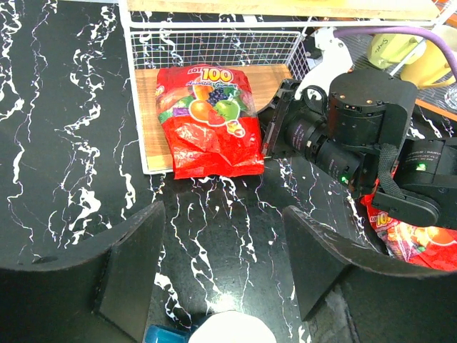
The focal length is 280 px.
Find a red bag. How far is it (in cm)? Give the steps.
Position in the image: (205, 108)
Edge pixels: (202, 64), (213, 173)
Apparent span = √((213 - 202)² + (173 - 64)²) = 110 px
Real span ≈ 16.5 cm
Distance = focal length · real span / apparent span = 280 · 16.5 / 110 = 42.0 cm
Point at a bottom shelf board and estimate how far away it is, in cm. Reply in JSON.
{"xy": [265, 78], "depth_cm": 51.9}
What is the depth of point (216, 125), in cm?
38.3
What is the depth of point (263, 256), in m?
0.39
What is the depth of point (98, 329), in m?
0.07
